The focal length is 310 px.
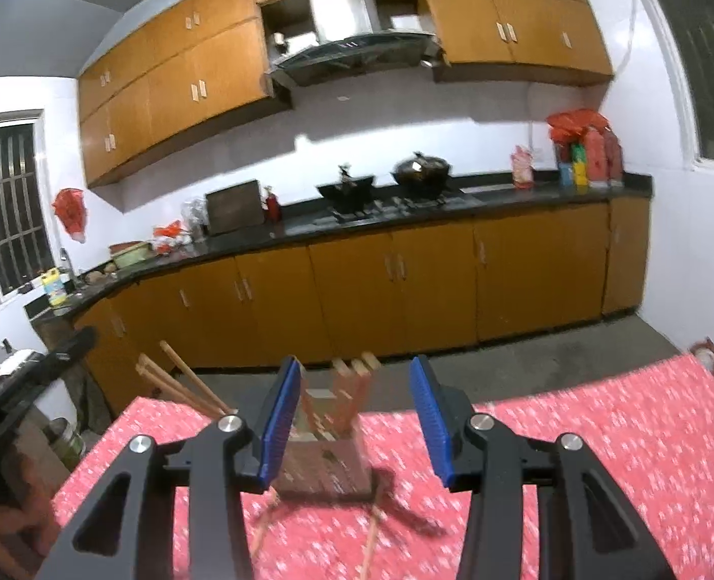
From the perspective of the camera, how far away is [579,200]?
1.184 m

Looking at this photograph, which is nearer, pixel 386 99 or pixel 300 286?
pixel 300 286

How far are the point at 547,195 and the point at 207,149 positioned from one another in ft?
6.815

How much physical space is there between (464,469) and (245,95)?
1746mm

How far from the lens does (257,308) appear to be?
153.8cm

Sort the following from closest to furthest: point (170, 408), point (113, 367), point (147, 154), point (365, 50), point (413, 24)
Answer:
1. point (170, 408)
2. point (365, 50)
3. point (113, 367)
4. point (413, 24)
5. point (147, 154)

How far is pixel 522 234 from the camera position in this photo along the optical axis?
1.278m

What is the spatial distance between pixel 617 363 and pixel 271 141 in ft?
7.659

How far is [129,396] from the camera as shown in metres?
1.351

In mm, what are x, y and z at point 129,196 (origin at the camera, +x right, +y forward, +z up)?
(-1838, 1949, 753)

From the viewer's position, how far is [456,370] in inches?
56.76

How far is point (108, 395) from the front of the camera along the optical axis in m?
1.202

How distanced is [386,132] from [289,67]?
2.300 ft

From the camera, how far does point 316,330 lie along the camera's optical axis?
156.1 cm

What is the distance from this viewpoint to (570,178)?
145.0 cm

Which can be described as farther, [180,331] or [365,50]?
[180,331]

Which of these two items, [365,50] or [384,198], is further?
[384,198]

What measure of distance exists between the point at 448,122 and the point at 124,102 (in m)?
2.092

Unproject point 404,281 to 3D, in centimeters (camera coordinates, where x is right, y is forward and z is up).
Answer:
(21.6, 141.9, 3.7)

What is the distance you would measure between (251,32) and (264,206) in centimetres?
111.0

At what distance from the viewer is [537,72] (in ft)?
4.027

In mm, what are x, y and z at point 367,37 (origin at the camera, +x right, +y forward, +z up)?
(48, 1100, 1175)

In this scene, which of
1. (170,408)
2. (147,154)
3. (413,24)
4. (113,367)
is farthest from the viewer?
(147,154)
